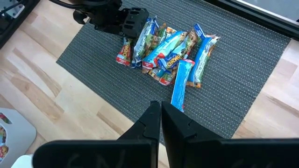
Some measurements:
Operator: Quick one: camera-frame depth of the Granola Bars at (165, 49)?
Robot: 34.0 cm
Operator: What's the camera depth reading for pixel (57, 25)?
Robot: 47.3 cm
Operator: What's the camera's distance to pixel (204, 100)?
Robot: 34.2 cm
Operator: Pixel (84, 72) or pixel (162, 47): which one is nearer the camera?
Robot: pixel (162, 47)
